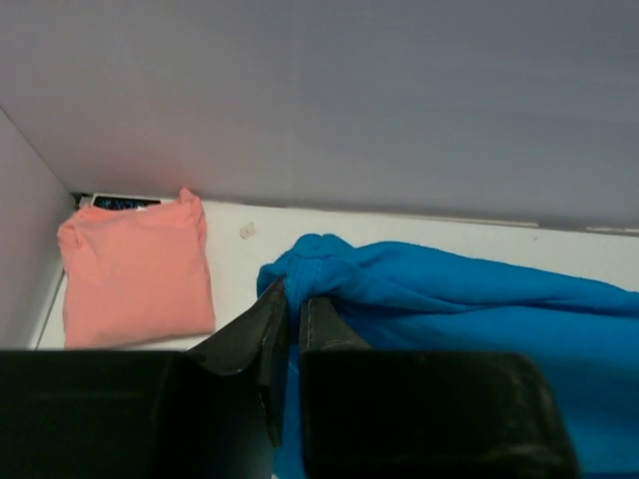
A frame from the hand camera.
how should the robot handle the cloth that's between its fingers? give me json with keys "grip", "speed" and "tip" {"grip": "gentle but firm enough that it doesn't slip", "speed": "slow", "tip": "lift it smoothly and avoid dragging or snagging the fabric"}
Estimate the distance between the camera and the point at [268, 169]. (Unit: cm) 60.9
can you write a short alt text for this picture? a dark gripper holds a piece of fabric above a white surface, with another folded cloth nearby.
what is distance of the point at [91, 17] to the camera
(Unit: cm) 39.8
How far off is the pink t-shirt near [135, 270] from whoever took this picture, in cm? 55.8
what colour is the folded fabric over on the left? it's a salmon pink colour.
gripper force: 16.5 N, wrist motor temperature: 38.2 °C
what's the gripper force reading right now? the gripper force is 16.5 N.
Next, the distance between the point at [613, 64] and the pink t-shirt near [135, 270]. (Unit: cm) 64.4
